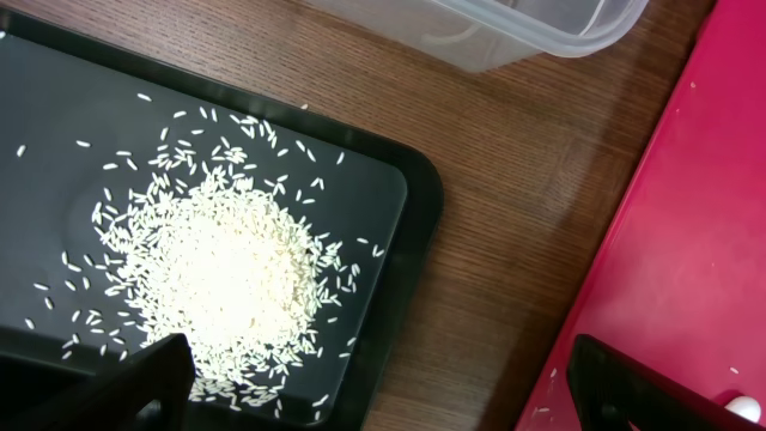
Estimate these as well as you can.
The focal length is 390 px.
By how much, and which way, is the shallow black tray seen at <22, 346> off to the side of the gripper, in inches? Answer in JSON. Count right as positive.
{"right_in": -7.7}
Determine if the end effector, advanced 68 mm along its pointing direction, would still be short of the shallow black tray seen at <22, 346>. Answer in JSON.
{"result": true}
